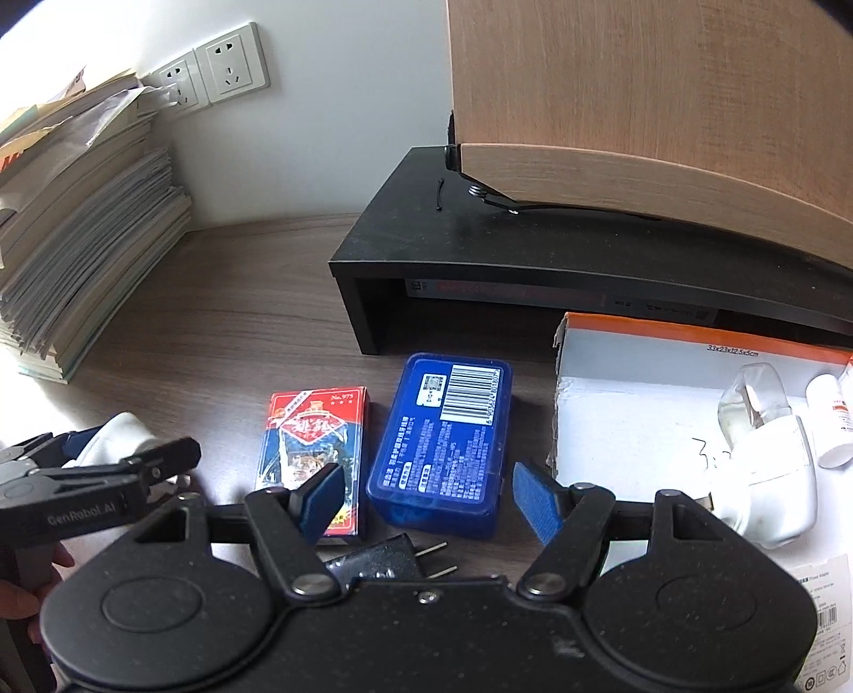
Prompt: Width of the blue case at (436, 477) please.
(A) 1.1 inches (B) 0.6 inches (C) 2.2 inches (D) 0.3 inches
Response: (C) 2.2 inches

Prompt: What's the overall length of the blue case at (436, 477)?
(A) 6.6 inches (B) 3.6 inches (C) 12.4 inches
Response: (B) 3.6 inches

